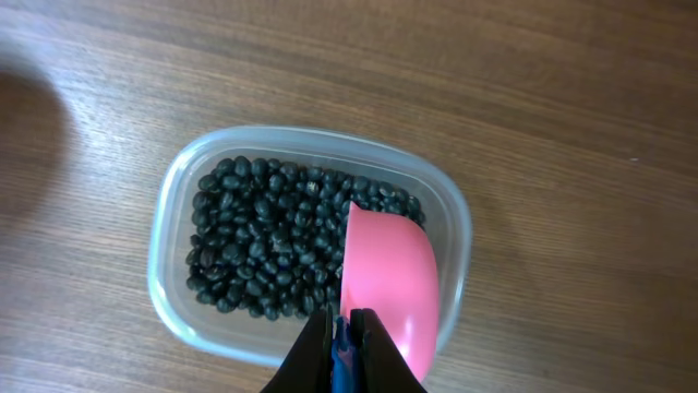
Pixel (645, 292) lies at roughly twenty-six centimetres from the camera.
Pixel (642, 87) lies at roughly twenty-six centimetres from the camera.
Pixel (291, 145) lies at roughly eighteen centimetres from the camera.
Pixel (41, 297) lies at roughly twenty-four centimetres from the camera.
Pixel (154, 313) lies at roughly twenty-five centimetres from the camera.
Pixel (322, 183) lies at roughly twenty-two centimetres from the camera.
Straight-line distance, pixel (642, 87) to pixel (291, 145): twenty-seven centimetres.
